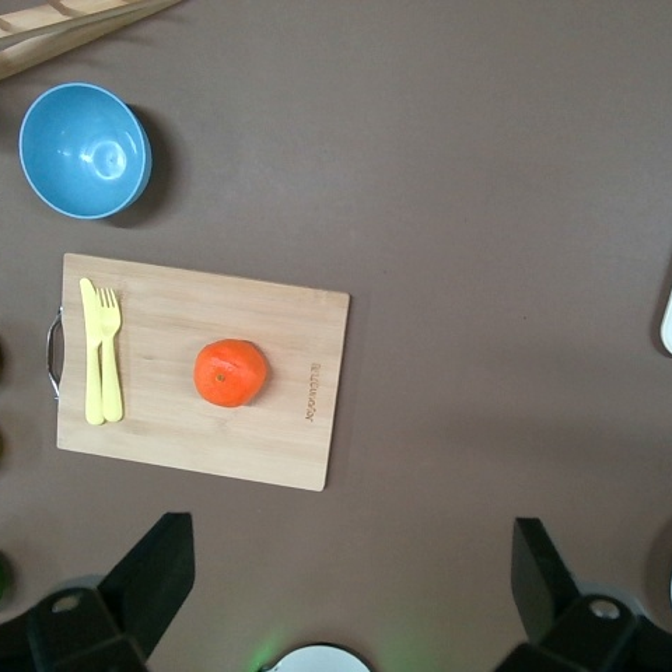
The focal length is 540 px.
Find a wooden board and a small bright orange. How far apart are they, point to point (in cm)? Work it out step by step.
Wooden board: pixel (273, 440), depth ~ 64.4 cm
Small bright orange: pixel (230, 367), depth ~ 57.4 cm
Gap in the image plane ~ 9.5 cm
Depth gap = 64.4 - 57.4 = 7.0 cm
Total distance = sqrt(gap in the image plane**2 + depth gap**2) = sqrt(9.5**2 + 7.0**2) = 11.8 cm
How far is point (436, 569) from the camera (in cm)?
67.3
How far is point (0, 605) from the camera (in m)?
0.708
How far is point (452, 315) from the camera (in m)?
0.621
